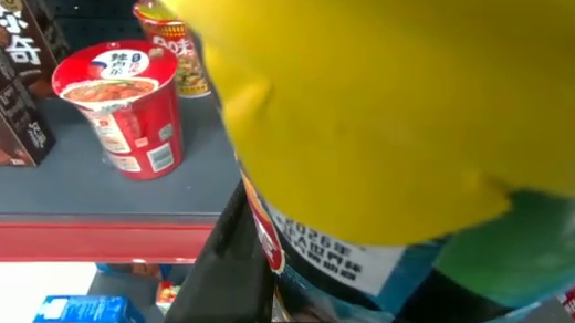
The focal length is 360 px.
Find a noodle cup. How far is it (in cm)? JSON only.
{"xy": [114, 77], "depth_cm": 29.4}
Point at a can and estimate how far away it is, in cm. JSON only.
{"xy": [166, 30], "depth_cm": 38.2}
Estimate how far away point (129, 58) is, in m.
0.32
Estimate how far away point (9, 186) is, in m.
0.34
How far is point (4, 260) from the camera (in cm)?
32.4
